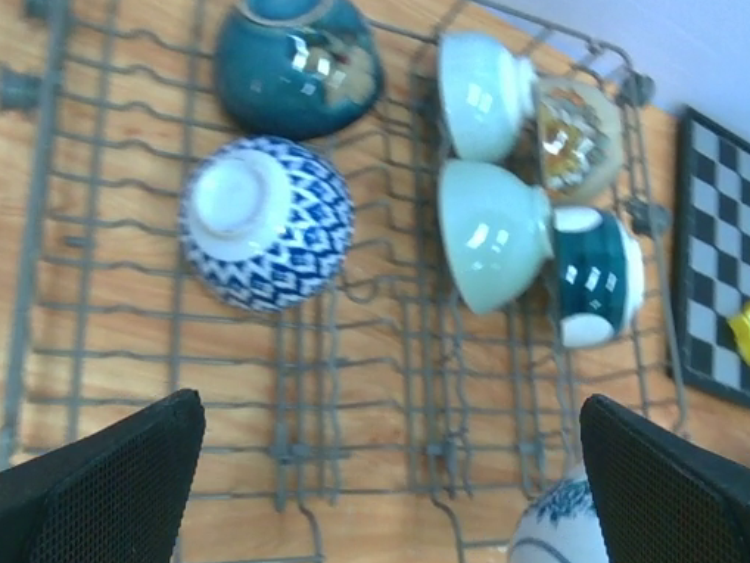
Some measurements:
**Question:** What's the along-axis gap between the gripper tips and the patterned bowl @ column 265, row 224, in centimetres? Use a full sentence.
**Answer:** Moving straight along its axis, the tool tip reaches the level of the patterned bowl @ column 265, row 224 after 19.7 cm.

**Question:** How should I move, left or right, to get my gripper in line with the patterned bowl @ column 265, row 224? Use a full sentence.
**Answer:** To reach the patterned bowl @ column 265, row 224, the hand has to go left.

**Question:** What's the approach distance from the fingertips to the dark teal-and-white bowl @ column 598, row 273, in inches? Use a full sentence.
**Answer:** Along the tool axis, the dark teal-and-white bowl @ column 598, row 273 sits beyond the tool tip by 9.4 in.

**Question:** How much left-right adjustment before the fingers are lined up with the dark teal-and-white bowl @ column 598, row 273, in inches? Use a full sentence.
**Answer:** The lateral shift required before the jaws line up with the dark teal-and-white bowl @ column 598, row 273 is 5.7 in right.

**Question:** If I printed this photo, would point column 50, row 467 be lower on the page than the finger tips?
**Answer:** Yes.

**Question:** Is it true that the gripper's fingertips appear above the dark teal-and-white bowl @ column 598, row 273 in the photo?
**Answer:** No.

